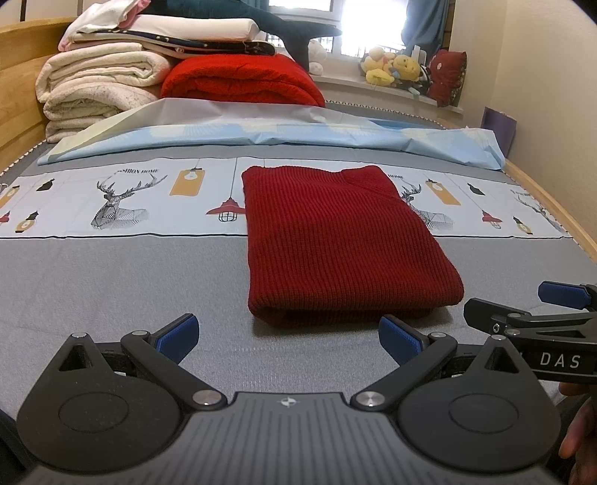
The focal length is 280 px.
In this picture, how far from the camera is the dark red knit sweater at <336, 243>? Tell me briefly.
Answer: 0.310m.
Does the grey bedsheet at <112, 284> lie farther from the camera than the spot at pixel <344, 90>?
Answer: no
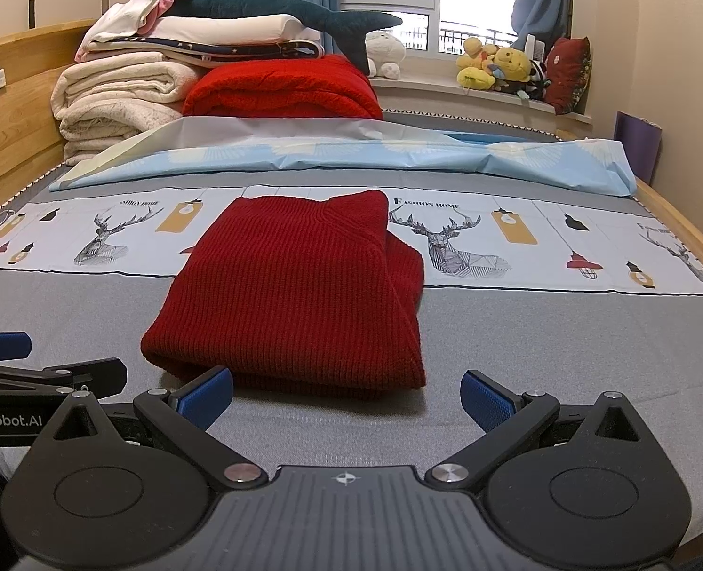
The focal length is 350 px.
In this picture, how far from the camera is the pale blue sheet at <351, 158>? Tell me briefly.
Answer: 0.795m.
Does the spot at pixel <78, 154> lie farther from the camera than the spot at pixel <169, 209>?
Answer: yes
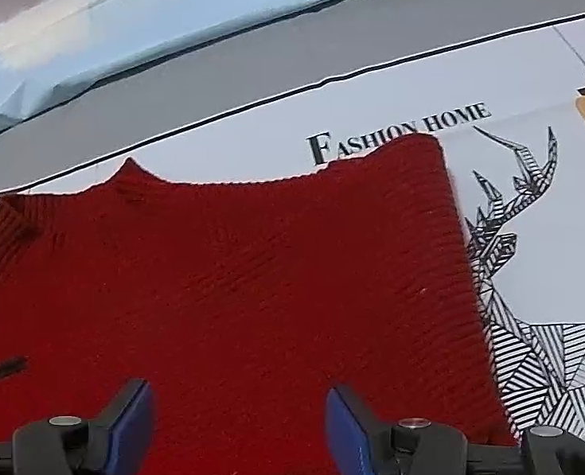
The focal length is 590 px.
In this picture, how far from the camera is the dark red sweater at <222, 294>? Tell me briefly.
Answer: 0.329m.
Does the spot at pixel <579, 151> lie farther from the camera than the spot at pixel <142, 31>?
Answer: no
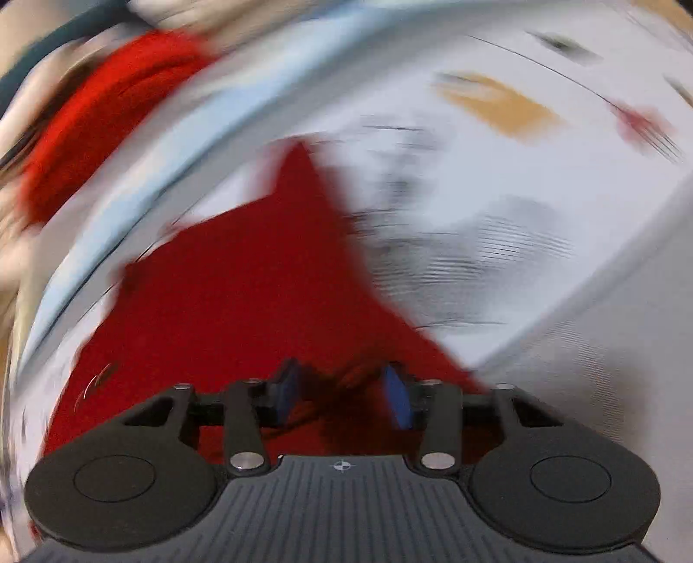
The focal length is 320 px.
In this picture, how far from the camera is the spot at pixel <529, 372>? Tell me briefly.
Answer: 0.141m.
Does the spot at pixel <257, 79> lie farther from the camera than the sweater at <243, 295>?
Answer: yes
